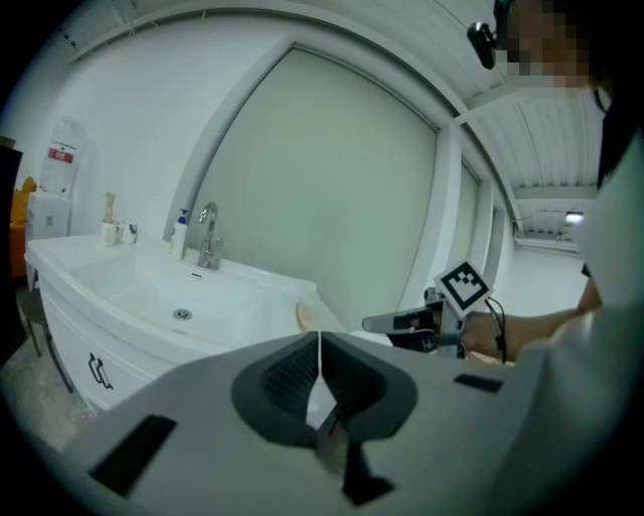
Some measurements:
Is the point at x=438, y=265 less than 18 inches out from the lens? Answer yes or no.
No.
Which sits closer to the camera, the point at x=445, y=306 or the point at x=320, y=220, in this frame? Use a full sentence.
Of the point at x=445, y=306 and the point at x=320, y=220, nearest the camera position is the point at x=445, y=306.
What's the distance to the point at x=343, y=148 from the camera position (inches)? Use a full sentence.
The point at x=343, y=148 appears at a camera distance of 33.2 inches.
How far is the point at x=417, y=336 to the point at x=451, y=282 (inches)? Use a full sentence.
Taking depth into account, the point at x=417, y=336 and the point at x=451, y=282 are 3.4 inches apart.
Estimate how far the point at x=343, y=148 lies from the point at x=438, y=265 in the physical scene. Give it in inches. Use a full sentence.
Measured point to point, the point at x=438, y=265 and the point at x=343, y=148 are 43.3 inches apart.
